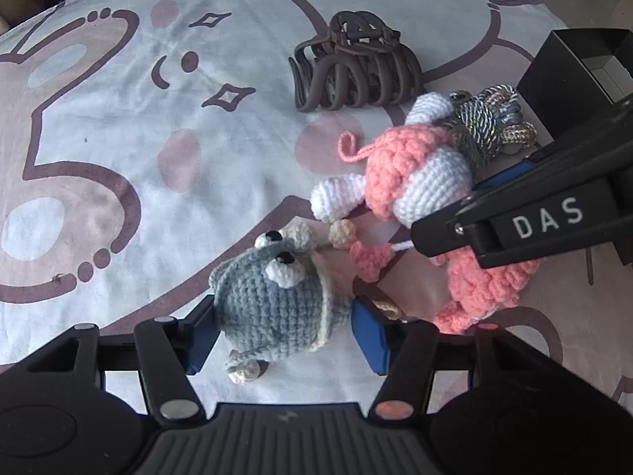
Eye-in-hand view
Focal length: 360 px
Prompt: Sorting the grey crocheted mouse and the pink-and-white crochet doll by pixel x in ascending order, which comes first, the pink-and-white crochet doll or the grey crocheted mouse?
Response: the grey crocheted mouse

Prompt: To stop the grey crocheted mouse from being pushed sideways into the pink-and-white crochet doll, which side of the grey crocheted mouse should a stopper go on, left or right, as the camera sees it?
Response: right

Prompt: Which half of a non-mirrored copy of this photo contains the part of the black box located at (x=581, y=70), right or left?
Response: right

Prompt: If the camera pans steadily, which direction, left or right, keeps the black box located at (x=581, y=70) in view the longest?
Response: right

